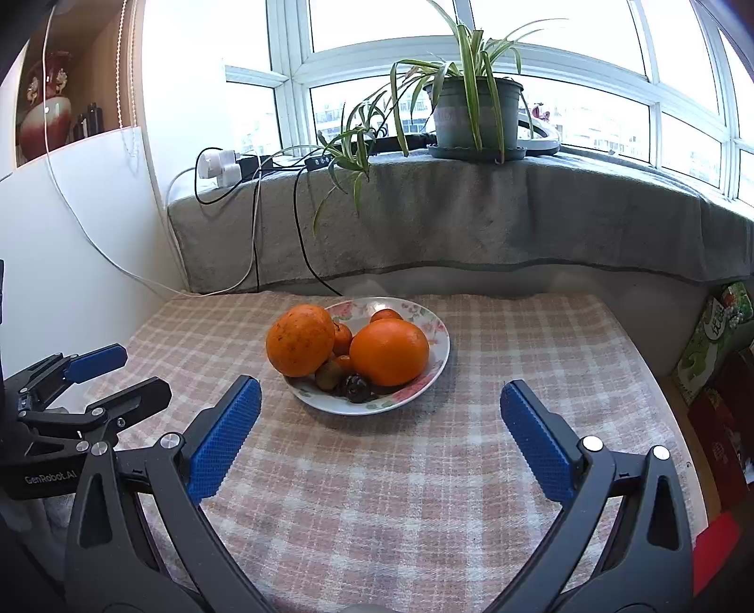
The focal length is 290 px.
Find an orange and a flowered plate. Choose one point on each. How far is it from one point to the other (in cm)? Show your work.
Orange: at (389, 350), depth: about 24.9 cm
Flowered plate: at (354, 313), depth: about 36.7 cm
Offset in the image plane: about 4.7 cm
Depth offset = 36.7 - 24.9 = 11.8 cm
Total distance = sqrt(offset in the image plane^2 + depth offset^2) = sqrt(4.7^2 + 11.8^2) = 12.7 cm
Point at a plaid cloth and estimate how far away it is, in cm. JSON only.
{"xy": [414, 507], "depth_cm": 17.3}
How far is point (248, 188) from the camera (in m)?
0.41
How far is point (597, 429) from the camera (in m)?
0.19
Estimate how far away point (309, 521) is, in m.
0.17
